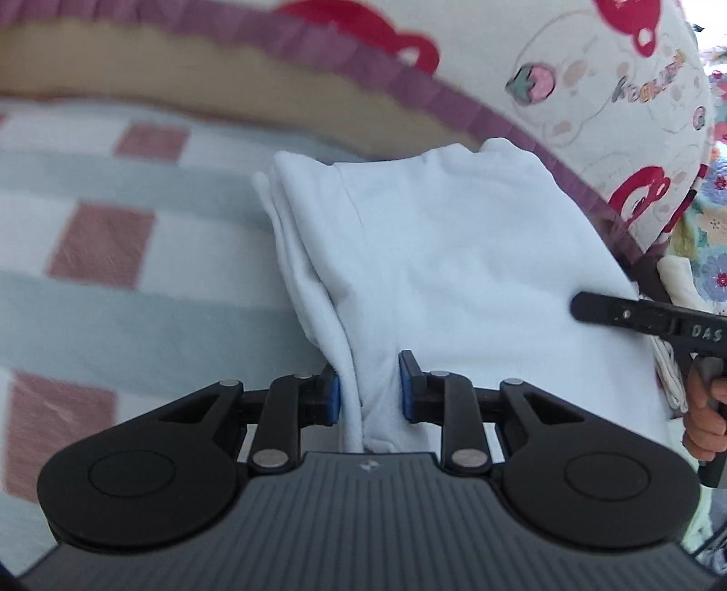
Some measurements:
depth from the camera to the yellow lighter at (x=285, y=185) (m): Not in this picture
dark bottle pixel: Not visible
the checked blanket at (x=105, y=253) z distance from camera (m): 0.157
